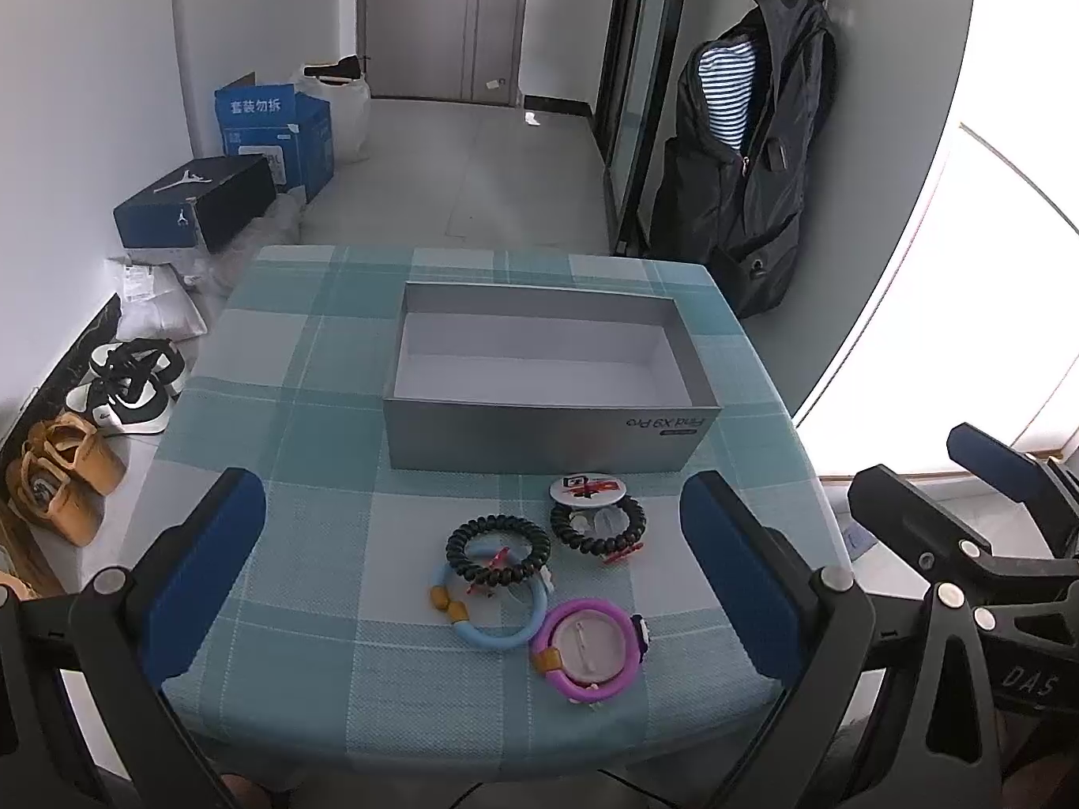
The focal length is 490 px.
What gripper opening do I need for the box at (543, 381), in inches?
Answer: Approximately 4.7 inches.
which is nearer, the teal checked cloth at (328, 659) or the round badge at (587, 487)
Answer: The teal checked cloth.
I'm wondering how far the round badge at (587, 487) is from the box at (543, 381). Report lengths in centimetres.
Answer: Approximately 9.3 centimetres.
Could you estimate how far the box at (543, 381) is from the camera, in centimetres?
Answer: Approximately 33.2 centimetres.
